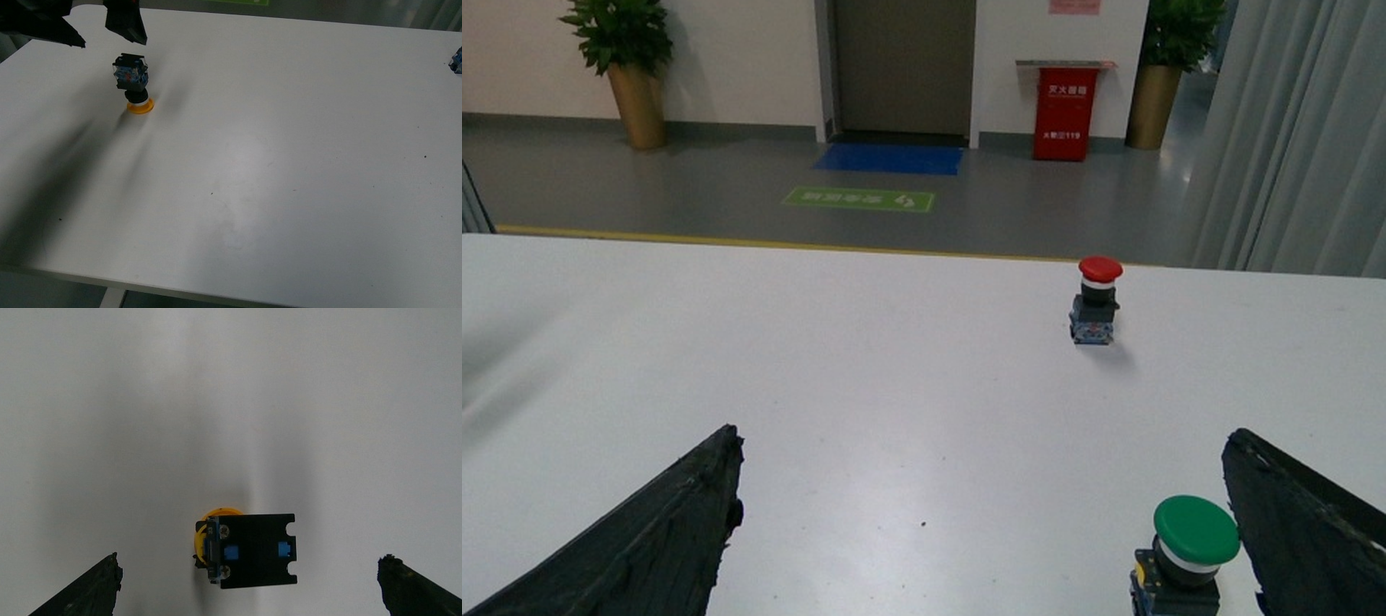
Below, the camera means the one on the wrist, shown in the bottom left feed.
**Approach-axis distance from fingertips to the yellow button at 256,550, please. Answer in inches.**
0.8

